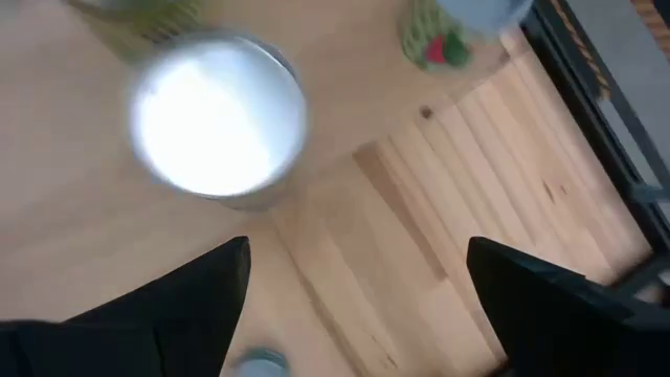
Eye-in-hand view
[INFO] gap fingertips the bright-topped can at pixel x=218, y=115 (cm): 7.4
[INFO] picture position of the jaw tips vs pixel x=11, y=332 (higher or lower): higher
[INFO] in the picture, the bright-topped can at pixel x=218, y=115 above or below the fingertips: above
